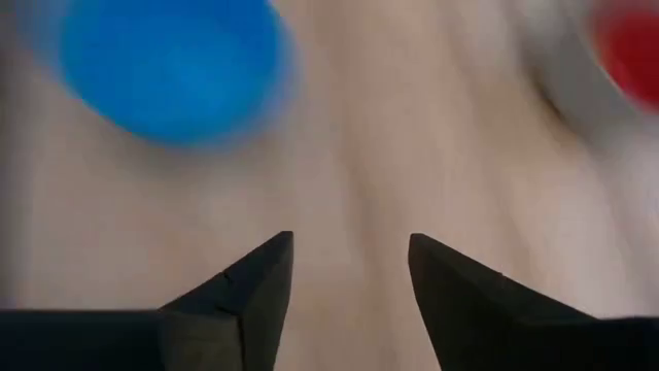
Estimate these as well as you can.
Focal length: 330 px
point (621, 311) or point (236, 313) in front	point (236, 313)
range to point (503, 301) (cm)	6.3
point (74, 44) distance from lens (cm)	17.5
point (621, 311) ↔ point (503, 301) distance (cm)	32.6
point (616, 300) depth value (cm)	28.7
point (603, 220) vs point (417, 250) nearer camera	point (417, 250)
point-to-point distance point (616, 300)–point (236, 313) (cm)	36.0
